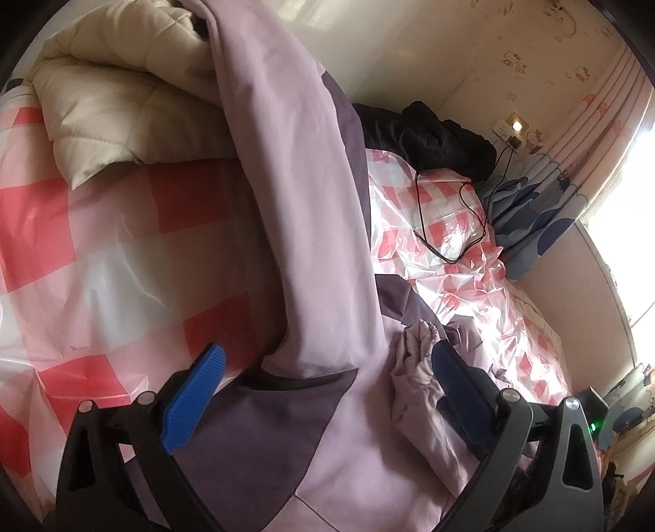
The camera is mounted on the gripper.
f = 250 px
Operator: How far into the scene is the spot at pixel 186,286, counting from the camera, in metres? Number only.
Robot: 0.170
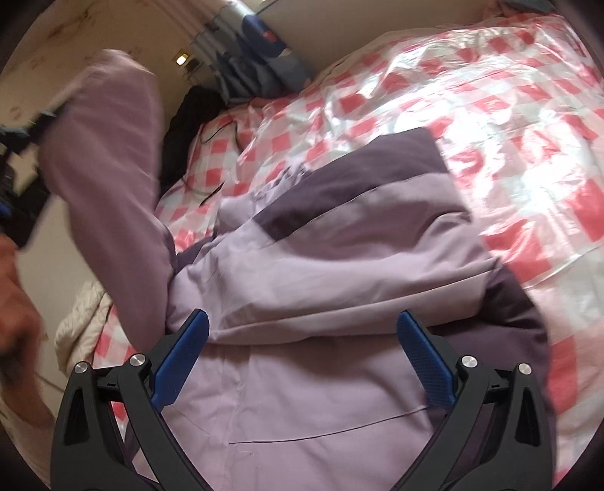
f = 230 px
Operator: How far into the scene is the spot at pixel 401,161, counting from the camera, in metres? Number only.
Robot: 0.211
